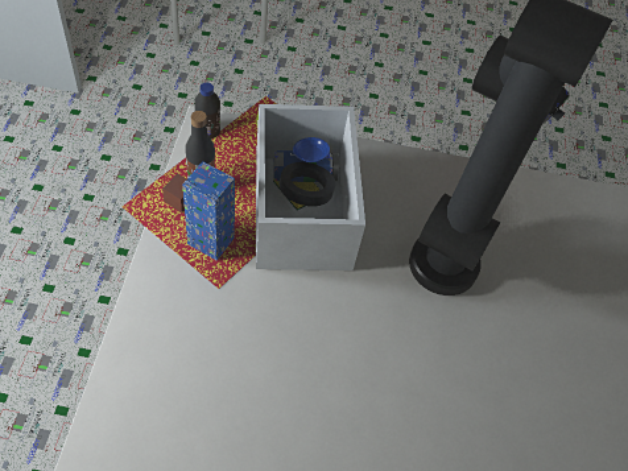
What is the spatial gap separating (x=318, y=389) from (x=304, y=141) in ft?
1.701

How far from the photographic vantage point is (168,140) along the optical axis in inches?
111.45

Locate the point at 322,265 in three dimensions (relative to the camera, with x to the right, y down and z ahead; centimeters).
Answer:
(1.7, 6.1, 148.3)

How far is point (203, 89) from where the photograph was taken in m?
1.551

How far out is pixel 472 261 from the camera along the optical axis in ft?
4.524

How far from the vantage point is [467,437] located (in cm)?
133.9

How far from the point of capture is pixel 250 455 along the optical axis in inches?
50.38

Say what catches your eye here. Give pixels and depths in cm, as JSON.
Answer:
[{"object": "cube", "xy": [174, 193], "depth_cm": 150.5}, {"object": "bowl", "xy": [310, 149], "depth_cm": 153.4}, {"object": "bottle", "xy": [210, 107], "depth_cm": 157.4}, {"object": "box", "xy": [210, 210], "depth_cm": 134.3}]

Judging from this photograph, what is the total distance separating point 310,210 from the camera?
157.3 cm

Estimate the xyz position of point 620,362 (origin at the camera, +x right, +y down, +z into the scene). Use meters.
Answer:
(0.596, 0.245, 1.453)

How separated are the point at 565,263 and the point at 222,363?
2.478 ft

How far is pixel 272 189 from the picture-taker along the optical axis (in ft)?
5.228

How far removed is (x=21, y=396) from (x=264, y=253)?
1.218 metres

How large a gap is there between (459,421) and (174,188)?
728mm

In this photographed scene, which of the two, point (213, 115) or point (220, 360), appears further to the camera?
point (213, 115)

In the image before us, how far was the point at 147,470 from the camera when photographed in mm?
1248

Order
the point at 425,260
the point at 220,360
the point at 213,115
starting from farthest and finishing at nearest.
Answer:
1. the point at 213,115
2. the point at 425,260
3. the point at 220,360
